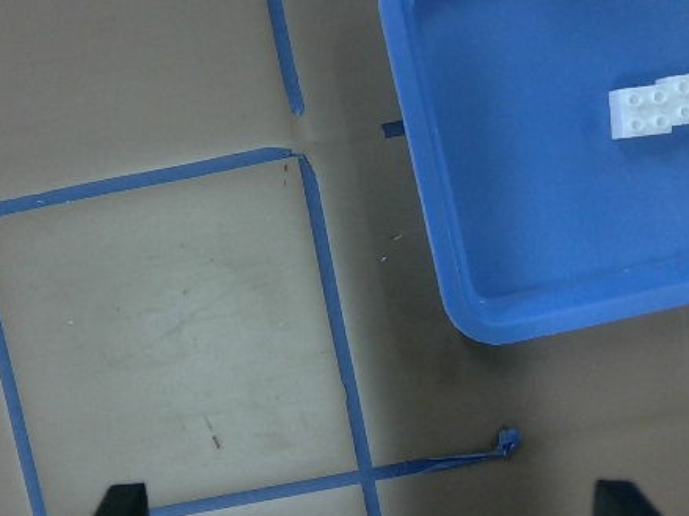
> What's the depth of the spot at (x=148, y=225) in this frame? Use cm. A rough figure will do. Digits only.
51
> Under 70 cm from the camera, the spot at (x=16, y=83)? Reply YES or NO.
YES
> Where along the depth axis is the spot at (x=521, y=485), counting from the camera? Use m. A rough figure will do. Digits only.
0.53
